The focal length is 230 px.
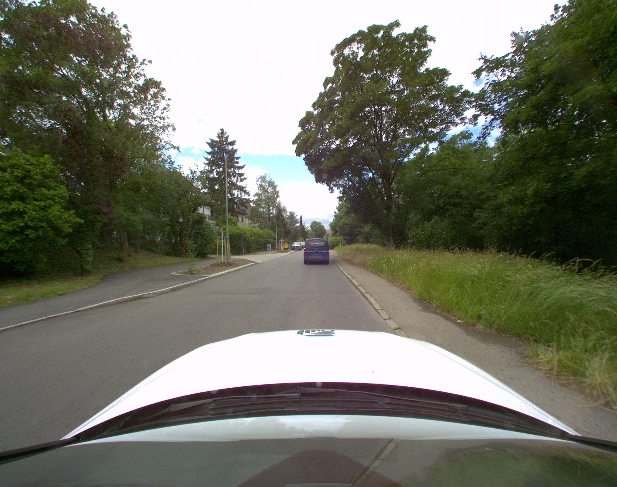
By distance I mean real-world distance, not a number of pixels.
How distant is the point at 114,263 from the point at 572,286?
17.3 meters

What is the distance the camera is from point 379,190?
18.8m

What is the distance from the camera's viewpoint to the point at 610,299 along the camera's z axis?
9.50ft

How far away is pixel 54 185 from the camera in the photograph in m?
9.16

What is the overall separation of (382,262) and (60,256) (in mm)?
15107

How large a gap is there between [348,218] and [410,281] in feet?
140

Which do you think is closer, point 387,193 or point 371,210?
point 387,193

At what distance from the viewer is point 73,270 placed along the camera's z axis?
10278mm

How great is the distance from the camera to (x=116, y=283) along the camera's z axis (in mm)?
8521

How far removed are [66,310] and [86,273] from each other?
609cm

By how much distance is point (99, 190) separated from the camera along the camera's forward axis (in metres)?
10.5

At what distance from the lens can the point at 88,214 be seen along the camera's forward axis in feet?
31.9

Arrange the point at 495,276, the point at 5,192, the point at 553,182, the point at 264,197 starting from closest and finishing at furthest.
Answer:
the point at 495,276 → the point at 5,192 → the point at 553,182 → the point at 264,197

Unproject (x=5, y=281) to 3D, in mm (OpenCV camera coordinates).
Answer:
(-10462, 1332, 7851)

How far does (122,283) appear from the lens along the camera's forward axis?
8.21m

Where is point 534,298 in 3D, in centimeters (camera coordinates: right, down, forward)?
(372, 94, 388)

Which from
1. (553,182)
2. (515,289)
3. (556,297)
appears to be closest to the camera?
(556,297)

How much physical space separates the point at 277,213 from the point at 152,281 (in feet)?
138

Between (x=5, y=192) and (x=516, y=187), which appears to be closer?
(x=5, y=192)

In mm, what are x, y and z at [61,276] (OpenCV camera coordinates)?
(-10156, 1389, 9309)

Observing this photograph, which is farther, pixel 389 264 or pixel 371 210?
pixel 371 210

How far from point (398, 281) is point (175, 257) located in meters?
18.1

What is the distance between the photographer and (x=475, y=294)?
4.62m
